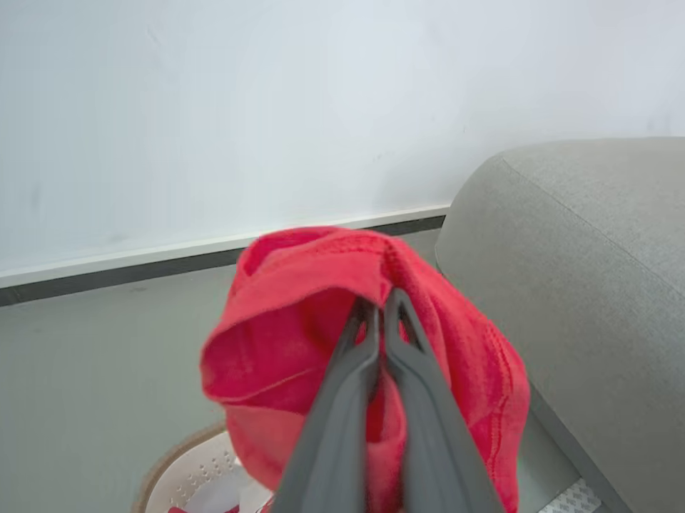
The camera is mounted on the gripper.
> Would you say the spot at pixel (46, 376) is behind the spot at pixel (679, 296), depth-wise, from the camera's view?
Yep.
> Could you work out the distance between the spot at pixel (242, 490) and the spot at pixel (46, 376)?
Roughly 37.8 cm in a straight line.
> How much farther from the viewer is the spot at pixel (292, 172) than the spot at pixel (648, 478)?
Something like 33.3 cm.
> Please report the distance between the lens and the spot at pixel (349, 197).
It's 75.5 cm away.
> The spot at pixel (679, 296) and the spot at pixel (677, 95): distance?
Around 107.1 cm, point to point.
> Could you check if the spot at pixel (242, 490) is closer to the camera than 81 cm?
Yep.
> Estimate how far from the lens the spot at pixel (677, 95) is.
It's about 95.6 cm away.
